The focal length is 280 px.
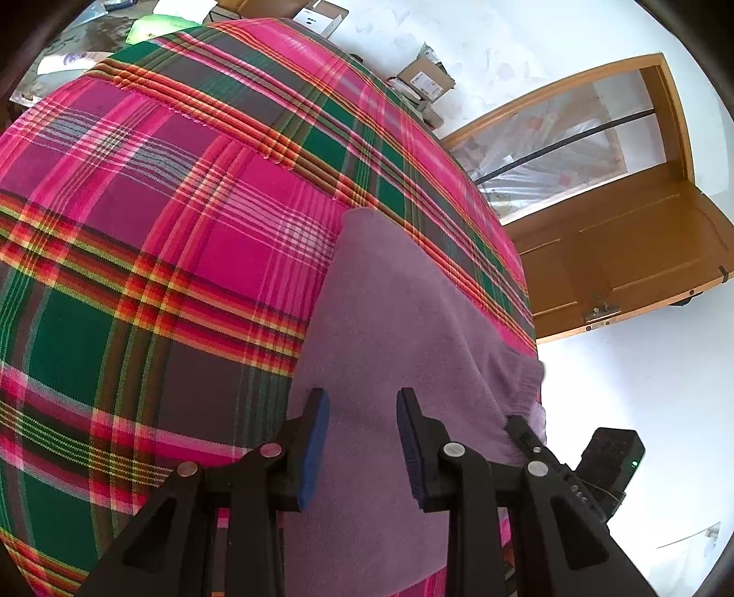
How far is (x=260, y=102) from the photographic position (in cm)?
15.7

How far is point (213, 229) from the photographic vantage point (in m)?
0.118

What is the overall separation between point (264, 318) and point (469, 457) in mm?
105

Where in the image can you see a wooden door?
[620, 248]

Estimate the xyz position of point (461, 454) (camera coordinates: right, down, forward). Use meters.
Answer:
(0.030, 0.041, 0.077)

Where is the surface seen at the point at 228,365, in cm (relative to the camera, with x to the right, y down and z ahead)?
(-5.9, 1.8, 11.1)

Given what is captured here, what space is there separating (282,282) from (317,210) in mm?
62

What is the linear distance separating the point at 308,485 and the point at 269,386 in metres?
0.059

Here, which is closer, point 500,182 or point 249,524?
point 249,524

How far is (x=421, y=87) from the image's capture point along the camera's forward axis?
0.839 metres

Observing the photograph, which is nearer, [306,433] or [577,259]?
[306,433]

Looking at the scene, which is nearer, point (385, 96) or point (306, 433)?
point (306, 433)

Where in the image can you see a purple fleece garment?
[395, 322]

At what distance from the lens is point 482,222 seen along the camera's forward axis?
18.35 inches

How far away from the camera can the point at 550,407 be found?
1198 millimetres

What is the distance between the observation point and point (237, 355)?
115mm

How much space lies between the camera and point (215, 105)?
12.8 centimetres

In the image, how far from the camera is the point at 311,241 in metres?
0.161

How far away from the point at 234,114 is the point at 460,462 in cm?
22.7
